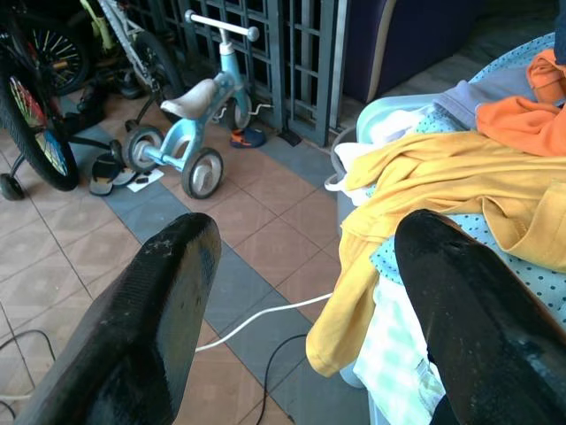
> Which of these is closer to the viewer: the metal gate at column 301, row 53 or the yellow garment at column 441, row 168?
Pretty sure it's the yellow garment.
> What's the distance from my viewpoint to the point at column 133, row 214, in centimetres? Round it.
Maybe 121 cm.
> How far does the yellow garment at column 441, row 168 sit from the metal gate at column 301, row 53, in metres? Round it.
Just about 1.15 m.
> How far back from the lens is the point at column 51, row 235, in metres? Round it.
Somewhere near 1.16 m.
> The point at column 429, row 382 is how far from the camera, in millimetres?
239 mm from the camera.
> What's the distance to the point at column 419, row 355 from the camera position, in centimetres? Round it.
Maybe 24 cm.
